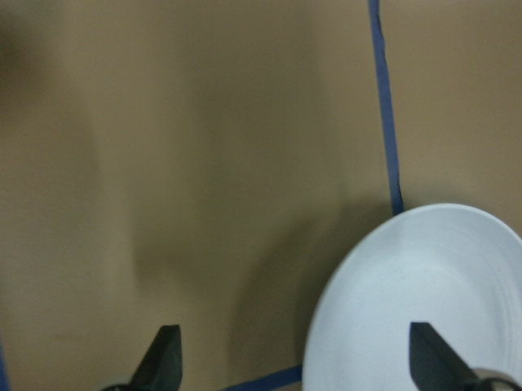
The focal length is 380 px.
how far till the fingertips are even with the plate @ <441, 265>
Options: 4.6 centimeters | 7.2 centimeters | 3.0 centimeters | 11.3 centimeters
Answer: 11.3 centimeters
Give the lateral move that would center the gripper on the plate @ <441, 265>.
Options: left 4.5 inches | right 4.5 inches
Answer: right 4.5 inches
